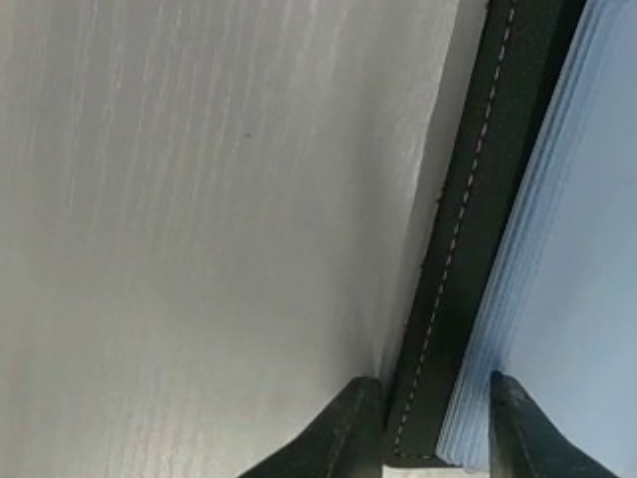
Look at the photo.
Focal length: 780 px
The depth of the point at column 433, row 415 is fifteen centimetres.
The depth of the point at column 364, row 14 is twelve centimetres.
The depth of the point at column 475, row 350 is fourteen centimetres.
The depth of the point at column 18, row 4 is twelve centimetres.
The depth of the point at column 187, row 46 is twelve centimetres.
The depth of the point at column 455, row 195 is thirteen centimetres.
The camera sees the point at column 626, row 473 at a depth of fifteen centimetres.
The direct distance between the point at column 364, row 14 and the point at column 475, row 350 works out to six centimetres.
